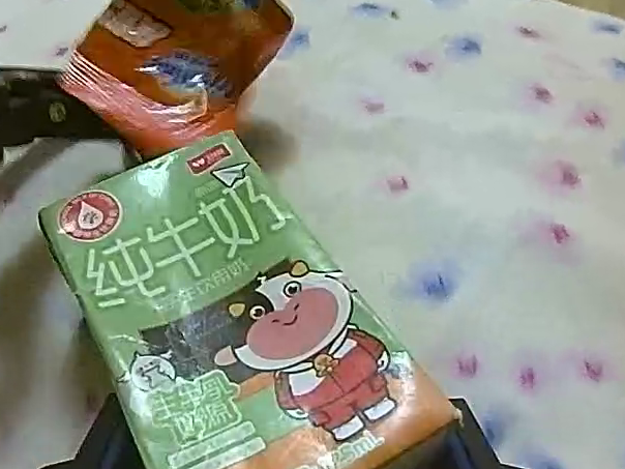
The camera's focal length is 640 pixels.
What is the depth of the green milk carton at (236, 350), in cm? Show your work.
Physical size ≈ 4.3 cm
Edges: (121, 406), (357, 292)
Size in the image = sqrt((357 - 121)^2 + (406 - 292)^2) = 262 px
Depth = focal length * physical size / size in the image = 640 * 4.3 / 262 = 10.5 cm
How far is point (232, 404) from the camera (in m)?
0.095
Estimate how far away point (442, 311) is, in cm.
13.8
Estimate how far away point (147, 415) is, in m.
0.095
